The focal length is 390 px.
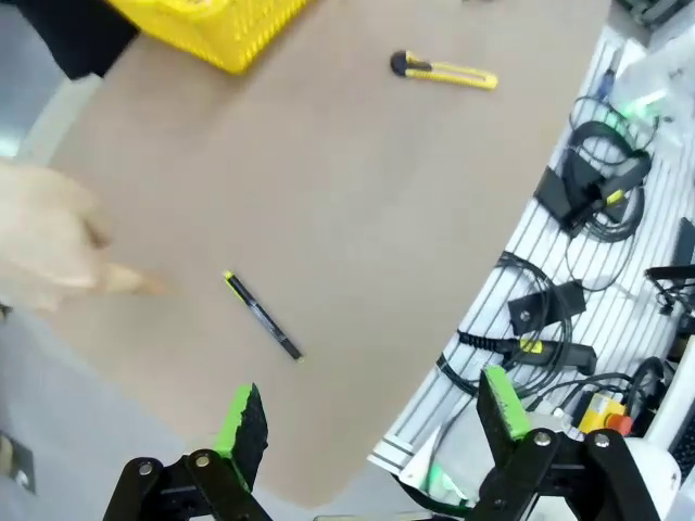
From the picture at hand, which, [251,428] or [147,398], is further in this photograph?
[147,398]

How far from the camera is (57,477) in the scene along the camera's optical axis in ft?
4.00

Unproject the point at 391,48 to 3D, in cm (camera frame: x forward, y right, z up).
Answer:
(46.9, 6.1, 28.7)

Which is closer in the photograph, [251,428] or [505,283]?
[251,428]

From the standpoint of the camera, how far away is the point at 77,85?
4.397 ft

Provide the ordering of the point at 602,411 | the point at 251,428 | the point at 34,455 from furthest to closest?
the point at 34,455
the point at 602,411
the point at 251,428

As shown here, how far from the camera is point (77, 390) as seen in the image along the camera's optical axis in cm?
124.2

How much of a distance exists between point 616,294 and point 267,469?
2.174 feet

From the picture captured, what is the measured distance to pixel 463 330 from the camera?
1.957 ft

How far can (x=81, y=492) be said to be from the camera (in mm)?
1226

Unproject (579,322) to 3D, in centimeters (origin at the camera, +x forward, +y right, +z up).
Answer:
(60.9, 41.5, -10.6)

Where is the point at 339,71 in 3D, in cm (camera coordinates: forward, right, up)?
(46.4, -0.8, 24.7)

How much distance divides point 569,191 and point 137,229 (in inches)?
26.69

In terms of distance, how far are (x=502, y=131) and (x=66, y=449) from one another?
1.85m

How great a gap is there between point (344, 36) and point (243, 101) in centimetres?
16.2

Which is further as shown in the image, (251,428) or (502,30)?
(502,30)

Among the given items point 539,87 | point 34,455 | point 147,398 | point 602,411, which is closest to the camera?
point 147,398

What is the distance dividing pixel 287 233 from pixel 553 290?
430mm

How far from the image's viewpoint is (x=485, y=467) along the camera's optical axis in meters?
0.46

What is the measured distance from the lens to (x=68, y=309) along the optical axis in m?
0.43

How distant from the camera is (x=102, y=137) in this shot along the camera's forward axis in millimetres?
444

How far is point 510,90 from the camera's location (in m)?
0.47

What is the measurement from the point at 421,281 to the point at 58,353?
150.5 cm
